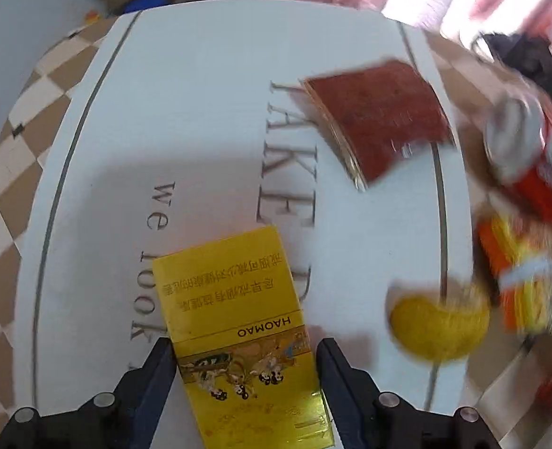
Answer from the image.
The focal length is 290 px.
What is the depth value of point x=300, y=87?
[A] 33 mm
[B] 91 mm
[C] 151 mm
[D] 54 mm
C
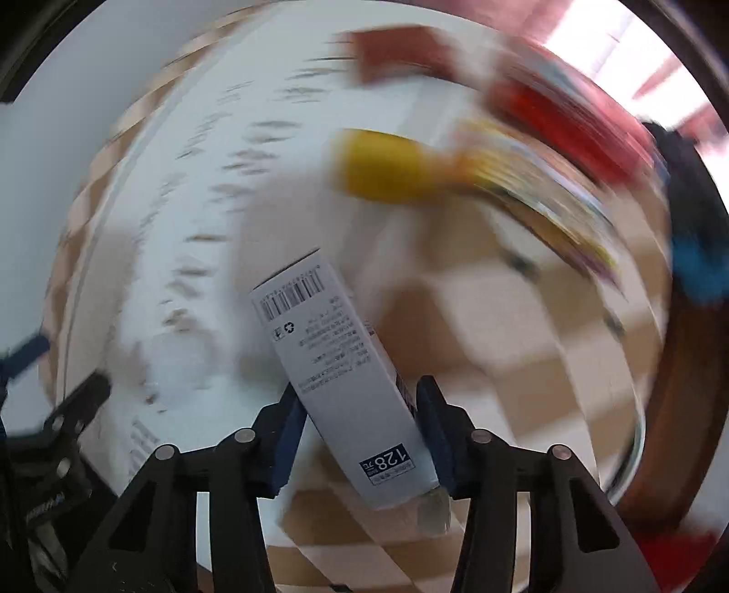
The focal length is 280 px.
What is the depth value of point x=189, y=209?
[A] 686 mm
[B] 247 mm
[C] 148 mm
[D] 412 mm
C
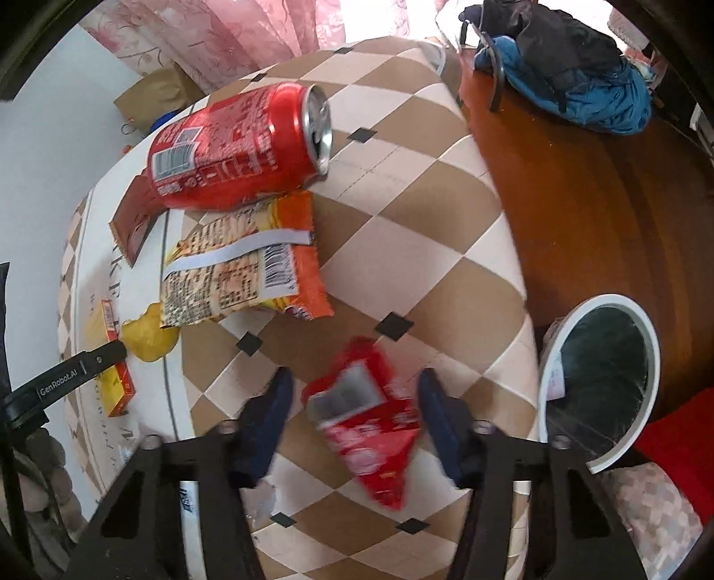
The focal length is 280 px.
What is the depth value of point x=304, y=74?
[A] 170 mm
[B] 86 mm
A
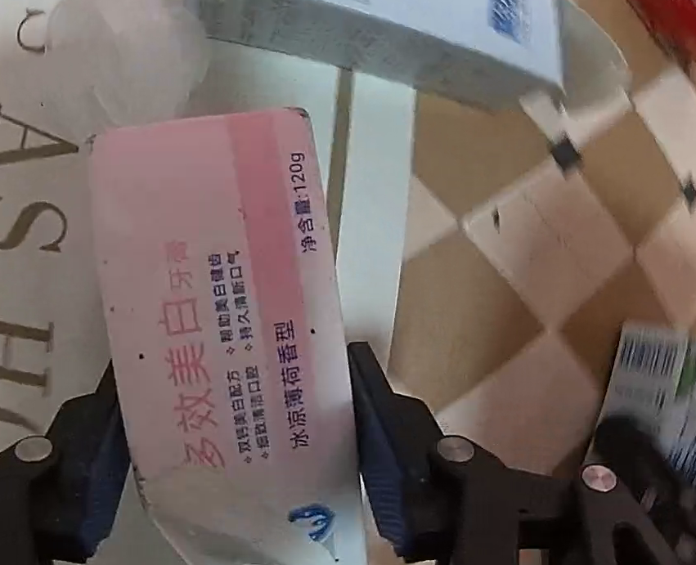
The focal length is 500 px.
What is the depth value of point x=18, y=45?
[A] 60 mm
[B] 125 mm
B
